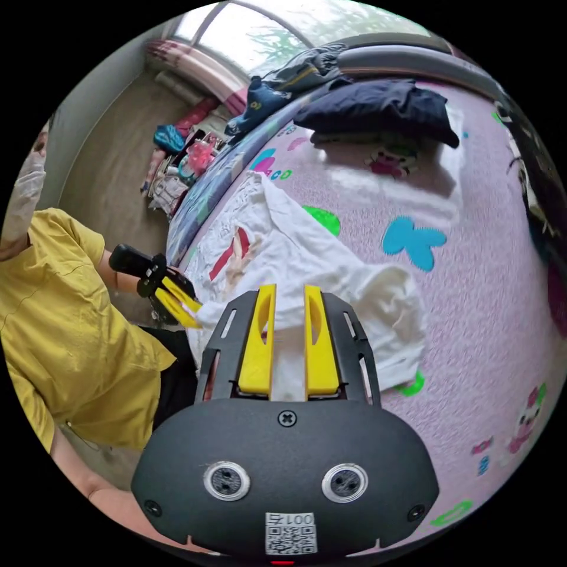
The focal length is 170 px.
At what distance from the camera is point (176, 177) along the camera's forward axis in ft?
4.86

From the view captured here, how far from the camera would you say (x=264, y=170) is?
581mm

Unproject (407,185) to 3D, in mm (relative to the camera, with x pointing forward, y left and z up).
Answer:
(231, -238, 203)

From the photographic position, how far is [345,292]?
0.757ft

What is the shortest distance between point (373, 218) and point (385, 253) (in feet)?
0.25

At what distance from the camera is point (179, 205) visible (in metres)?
1.53

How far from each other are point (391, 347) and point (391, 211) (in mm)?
231

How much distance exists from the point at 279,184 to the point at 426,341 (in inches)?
21.87

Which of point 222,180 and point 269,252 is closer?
point 269,252

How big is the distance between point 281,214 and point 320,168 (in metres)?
0.19

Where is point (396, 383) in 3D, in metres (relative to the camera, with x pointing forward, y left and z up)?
(0.167, -0.144, -0.122)

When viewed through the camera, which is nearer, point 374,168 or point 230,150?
point 374,168

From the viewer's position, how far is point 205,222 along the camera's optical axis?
2.637 ft

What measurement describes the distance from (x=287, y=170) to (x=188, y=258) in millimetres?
654

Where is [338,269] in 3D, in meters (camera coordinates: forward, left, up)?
(0.255, -0.085, 0.032)

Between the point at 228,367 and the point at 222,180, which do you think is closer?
the point at 228,367

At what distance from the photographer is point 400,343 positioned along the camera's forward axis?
18.2 cm

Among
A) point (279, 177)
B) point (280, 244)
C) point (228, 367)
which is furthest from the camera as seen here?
point (279, 177)

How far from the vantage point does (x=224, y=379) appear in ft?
0.20

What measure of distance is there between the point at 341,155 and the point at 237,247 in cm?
40.7

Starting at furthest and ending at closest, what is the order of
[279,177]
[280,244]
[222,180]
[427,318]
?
1. [222,180]
2. [279,177]
3. [280,244]
4. [427,318]

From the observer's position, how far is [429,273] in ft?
0.62

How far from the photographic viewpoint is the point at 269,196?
1.399 feet
